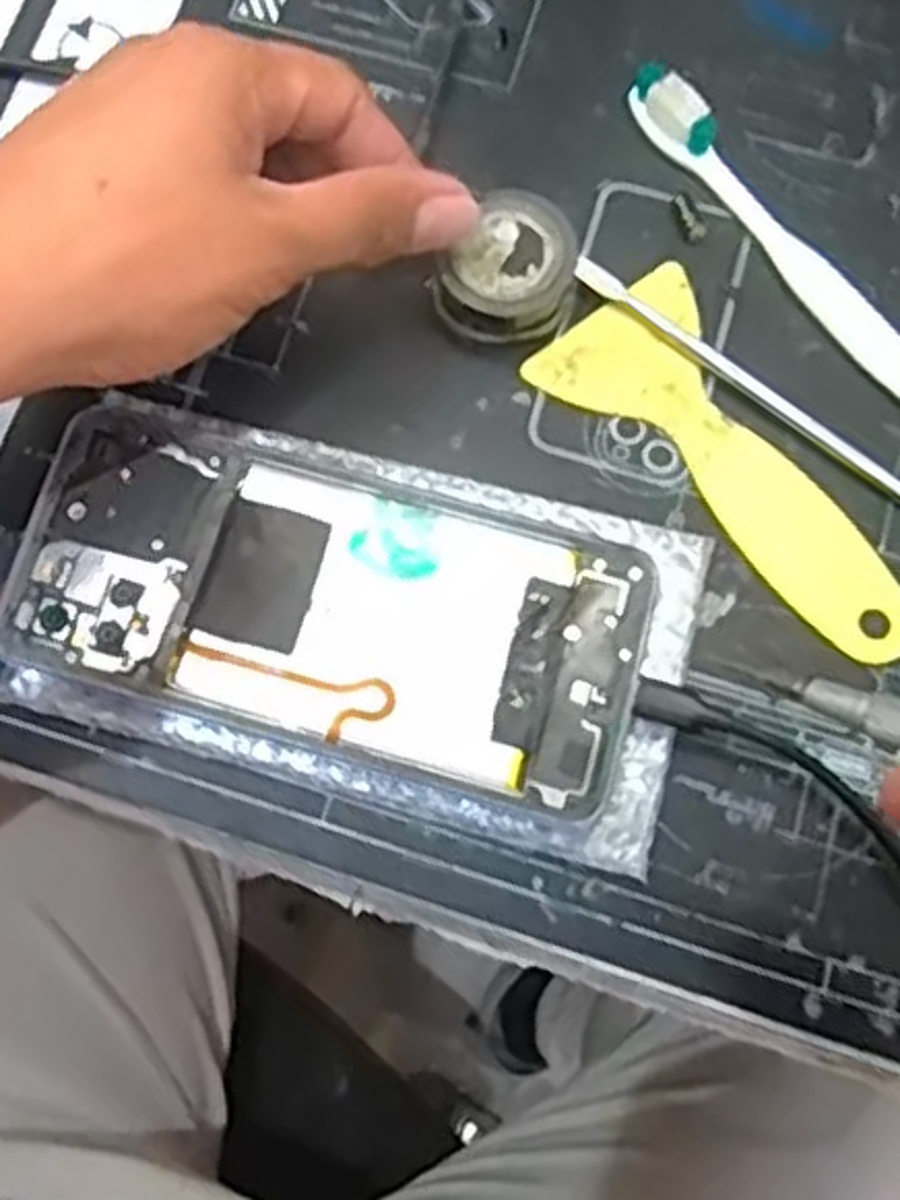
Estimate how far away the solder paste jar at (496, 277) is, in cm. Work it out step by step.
Edge pixels: (506, 190), (506, 346)
True size ~ 4.5 cm
Size in the image = 346 - 190 = 156 px
Focal length ~ 1240 px
Distance from the camera = focal length * true size / size in the image = 1240 * 4.5 / 156 = 35.8 cm
